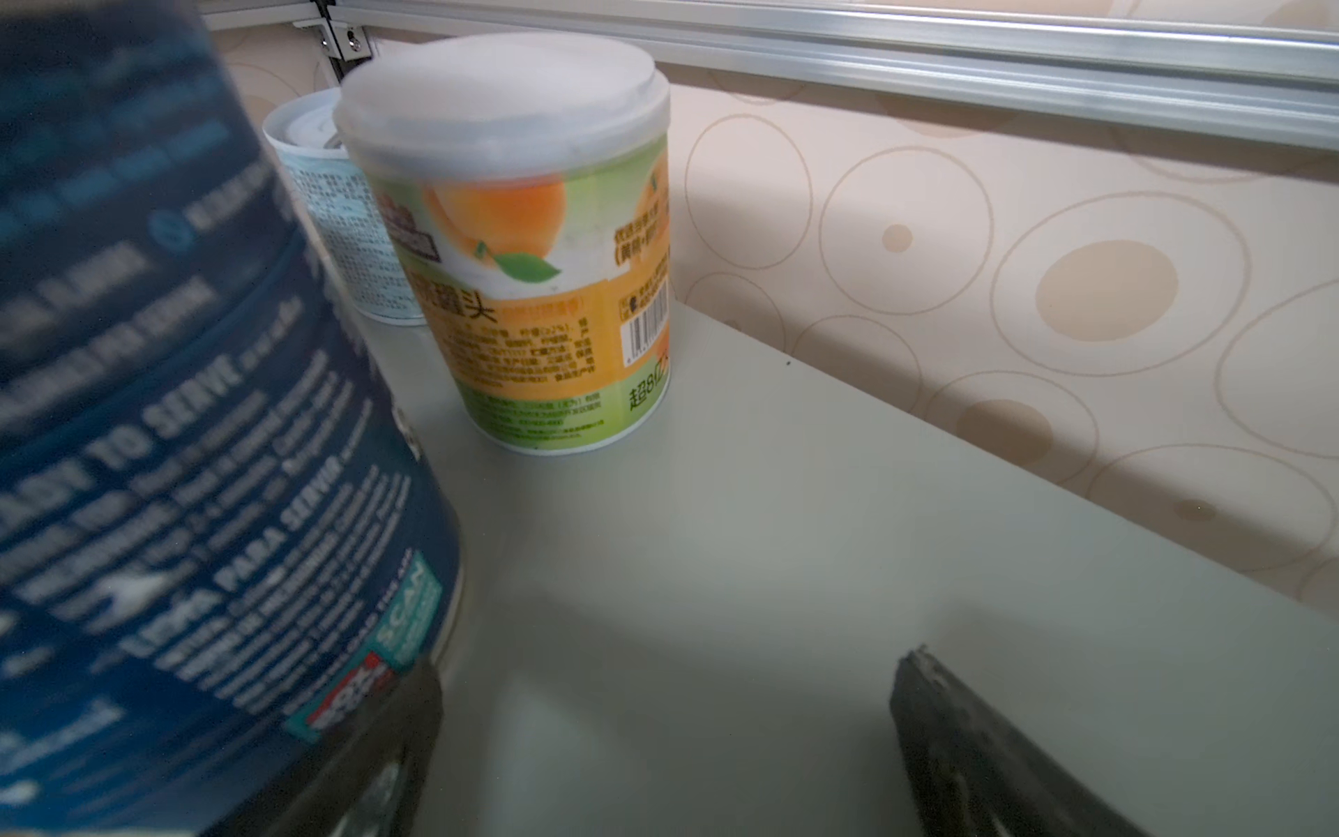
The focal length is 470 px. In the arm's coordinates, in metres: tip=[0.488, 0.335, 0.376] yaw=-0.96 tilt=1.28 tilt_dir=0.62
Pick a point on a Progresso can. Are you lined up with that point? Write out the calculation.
Progresso can: pixel (230, 550)
Going straight down, the gripper lands at: (665, 695)
Gap right in the picture: about -0.054 m
Gap up in the picture: about -0.001 m
Picture right, in the arm's axes = (cos(yaw), sin(yaw)) = (cos(-0.96), sin(-0.96)) = (0.574, -0.819)
Picture up, in the arm's axes = (-sin(yaw), cos(yaw)) = (0.819, 0.574)
Move = gap right * picture right + gap up * picture up = -0.054 * (0.574, -0.819) + (-0.001) * (0.819, 0.574) = (-0.032, 0.044) m
Target = tip + move = (0.488, 0.335) + (-0.032, 0.044) = (0.456, 0.379) m
Distance to move = sqrt((-0.032)^2 + 0.044^2) = 0.054 m
Lined up (within 0.02 m)? 0.054 >= 0.02, so no
